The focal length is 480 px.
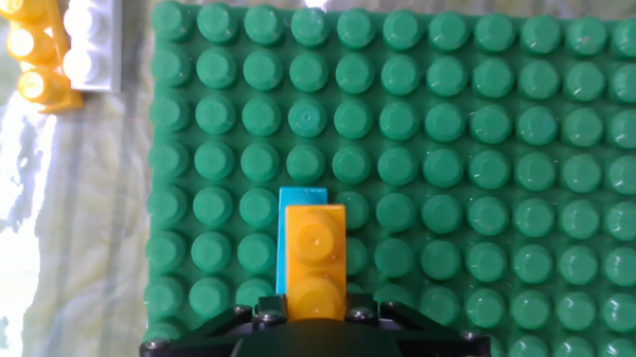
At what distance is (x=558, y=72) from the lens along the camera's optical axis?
326 millimetres

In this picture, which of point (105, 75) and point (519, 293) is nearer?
point (519, 293)

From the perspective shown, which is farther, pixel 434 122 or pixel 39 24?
pixel 39 24

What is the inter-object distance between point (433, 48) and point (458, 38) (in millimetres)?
18

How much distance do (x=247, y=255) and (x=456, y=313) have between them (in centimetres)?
14.6

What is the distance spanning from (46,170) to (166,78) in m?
0.147

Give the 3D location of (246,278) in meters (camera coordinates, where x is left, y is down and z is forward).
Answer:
(0.049, 0.069, 0.332)

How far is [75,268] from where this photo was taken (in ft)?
1.286

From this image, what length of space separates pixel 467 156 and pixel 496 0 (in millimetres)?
148

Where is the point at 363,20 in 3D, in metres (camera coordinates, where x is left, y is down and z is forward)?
(-0.030, -0.107, 0.322)

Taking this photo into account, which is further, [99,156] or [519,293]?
[99,156]

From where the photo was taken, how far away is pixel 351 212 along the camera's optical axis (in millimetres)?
326

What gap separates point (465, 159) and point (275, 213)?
0.447 ft

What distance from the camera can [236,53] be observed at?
33.1cm

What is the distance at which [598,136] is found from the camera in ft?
1.053

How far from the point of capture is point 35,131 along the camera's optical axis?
0.390 m

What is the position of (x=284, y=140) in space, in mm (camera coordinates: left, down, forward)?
(23, -27, 332)

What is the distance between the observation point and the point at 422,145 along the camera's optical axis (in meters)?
0.329

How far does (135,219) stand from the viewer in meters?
0.391

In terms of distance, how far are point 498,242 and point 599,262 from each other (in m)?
0.069

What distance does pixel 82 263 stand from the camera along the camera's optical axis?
1.286ft
